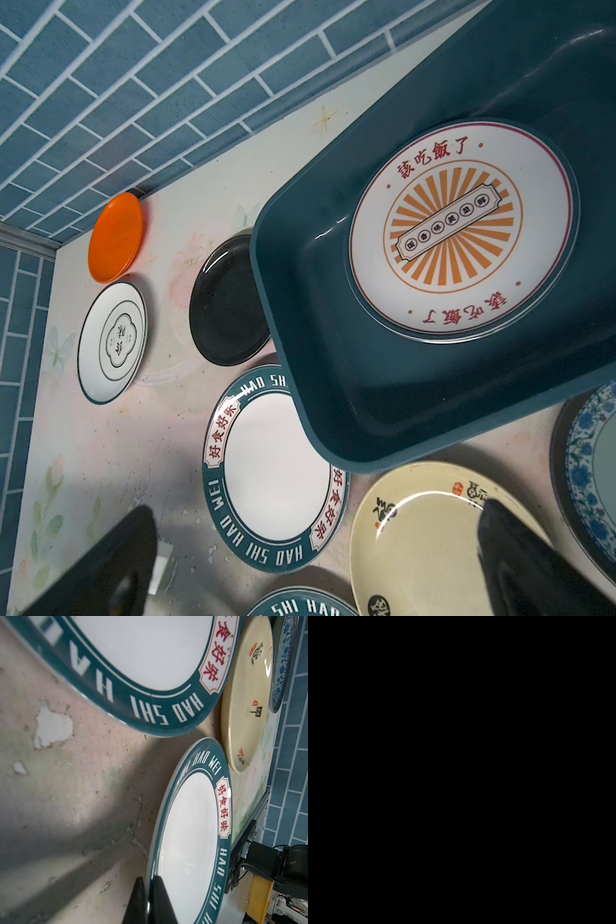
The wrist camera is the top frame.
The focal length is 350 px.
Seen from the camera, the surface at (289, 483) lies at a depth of 34 centimetres.
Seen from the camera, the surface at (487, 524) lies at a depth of 9 centimetres.
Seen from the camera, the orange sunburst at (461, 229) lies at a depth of 29 centimetres.
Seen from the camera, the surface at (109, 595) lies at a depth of 7 centimetres.
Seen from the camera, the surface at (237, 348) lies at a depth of 40 centimetres.
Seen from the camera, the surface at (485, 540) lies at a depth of 9 centimetres.
